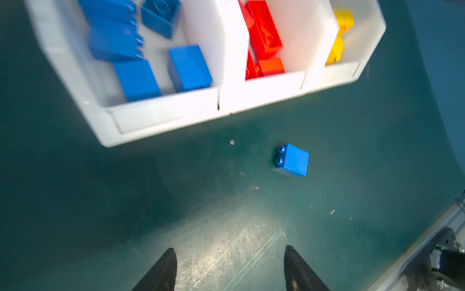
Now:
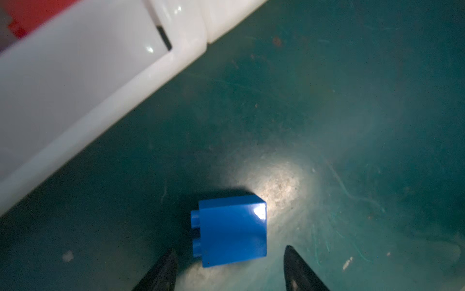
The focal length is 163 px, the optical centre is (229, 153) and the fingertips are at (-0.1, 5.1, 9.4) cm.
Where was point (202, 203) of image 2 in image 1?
[286, 143]
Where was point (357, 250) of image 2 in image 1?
[338, 208]
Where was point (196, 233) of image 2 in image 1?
[283, 154]
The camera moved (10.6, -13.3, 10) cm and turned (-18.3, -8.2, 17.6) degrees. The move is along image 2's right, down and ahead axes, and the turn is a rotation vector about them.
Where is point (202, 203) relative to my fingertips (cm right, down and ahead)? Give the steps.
In image 1: (286, 143)
Lens distortion: small
Without the rotation = (286, 143) rotated by (18.3, 8.2, -17.6) degrees = (305, 62)
Disparity in y = 62 - 203 = -141 px
Pixels from centre = 62 - 153 = -91 px
Depth = (focal length * move down - pixels from centre * move ahead) / disparity = (163 * (-13.3) - (-91) * 10) / (-141) = (-2167.9 - (-910)) / (-141) = -1257.9 / (-141) = 8.9 cm
Right of the camera ~ -1.5 cm
Down from the camera ~ 2.5 cm
From the fingertips = (right, down, depth) - fingertips = (-1.5, 2.5, 8.9) - (-0.1, 5.1, 9.4) = (-1.4, -2.6, -0.5) cm
Would the fingertips close on that exact spot? no
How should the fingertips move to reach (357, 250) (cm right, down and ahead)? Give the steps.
In image 1: (338, 208)
Lens distortion: small
Without the rotation = (338, 208) rotated by (18.3, 8.2, -17.6) degrees = (377, 116)
Disparity in y = 116 - 250 = -134 px
Pixels from centre = 116 - 153 = -37 px
Depth = (focal length * move down - pixels from centre * move ahead) / disparity = (163 * (-13.3) - (-37) * 10) / (-134) = (-2167.9 - (-370)) / (-134) = -1797.9 / (-134) = 13.4 cm
Right of the camera ~ 10.5 cm
Down from the camera ~ 7.4 cm
From the fingertips = (right, down, depth) - fingertips = (10.5, 7.4, 13.4) - (-0.1, 5.1, 9.4) = (10.6, 2.3, 4.0) cm
Would the fingertips close on that exact spot? no
